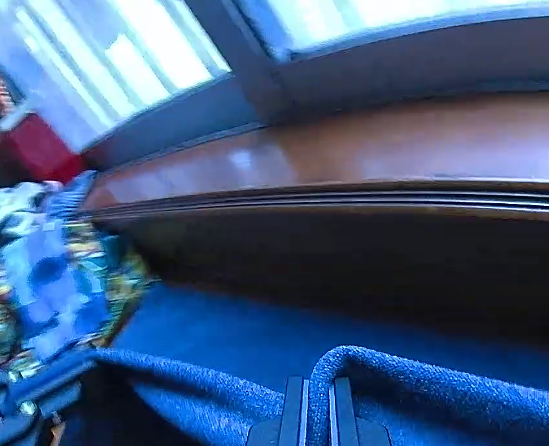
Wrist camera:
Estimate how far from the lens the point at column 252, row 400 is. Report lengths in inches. 5.2 in
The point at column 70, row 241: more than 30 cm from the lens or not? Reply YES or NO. YES
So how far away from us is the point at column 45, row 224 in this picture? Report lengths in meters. 0.503 m
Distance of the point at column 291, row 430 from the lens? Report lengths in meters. 0.093 m
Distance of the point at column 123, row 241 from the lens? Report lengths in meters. 0.504 m
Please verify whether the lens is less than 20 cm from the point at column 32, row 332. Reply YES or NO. NO
